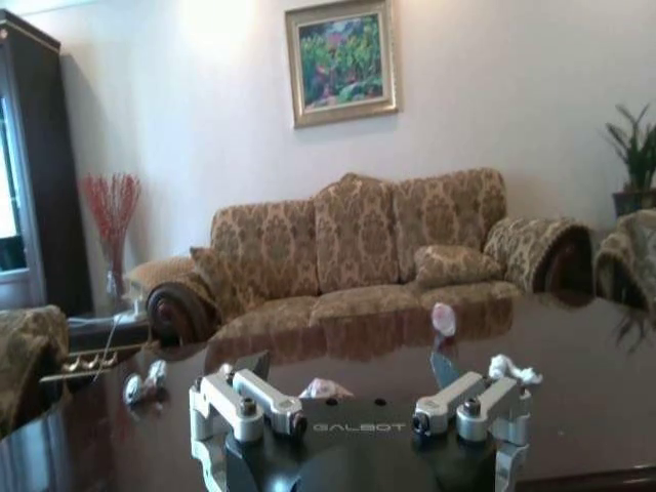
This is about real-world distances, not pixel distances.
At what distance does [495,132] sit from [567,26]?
2.460 feet

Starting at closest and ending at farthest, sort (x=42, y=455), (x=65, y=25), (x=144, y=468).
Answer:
(x=144, y=468)
(x=42, y=455)
(x=65, y=25)

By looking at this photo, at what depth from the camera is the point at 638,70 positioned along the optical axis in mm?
2387

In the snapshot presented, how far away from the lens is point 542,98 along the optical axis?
95.82 inches

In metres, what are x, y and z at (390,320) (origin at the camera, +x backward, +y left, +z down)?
(-1.191, -0.208, 0.184)

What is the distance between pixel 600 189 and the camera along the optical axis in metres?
2.439

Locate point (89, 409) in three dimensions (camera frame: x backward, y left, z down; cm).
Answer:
(-85.8, 63.0, 30.9)

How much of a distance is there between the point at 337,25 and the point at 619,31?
2022 millimetres

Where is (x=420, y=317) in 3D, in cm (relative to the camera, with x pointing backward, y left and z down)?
(-117.3, -31.4, 17.3)

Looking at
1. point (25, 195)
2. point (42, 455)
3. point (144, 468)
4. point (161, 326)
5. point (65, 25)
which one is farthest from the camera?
point (65, 25)

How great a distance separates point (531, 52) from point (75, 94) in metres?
3.501

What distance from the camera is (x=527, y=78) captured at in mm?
2434

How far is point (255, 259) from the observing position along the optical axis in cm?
225.3

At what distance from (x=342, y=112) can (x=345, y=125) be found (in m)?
0.078

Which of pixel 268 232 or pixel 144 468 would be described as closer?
pixel 144 468

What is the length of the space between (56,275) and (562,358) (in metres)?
2.959

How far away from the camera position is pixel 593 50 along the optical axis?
2397mm

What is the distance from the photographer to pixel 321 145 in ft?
8.352

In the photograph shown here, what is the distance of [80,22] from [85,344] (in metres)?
1.988

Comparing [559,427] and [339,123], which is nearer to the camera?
[559,427]

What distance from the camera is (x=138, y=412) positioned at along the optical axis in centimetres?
80.7

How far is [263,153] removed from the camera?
2568mm
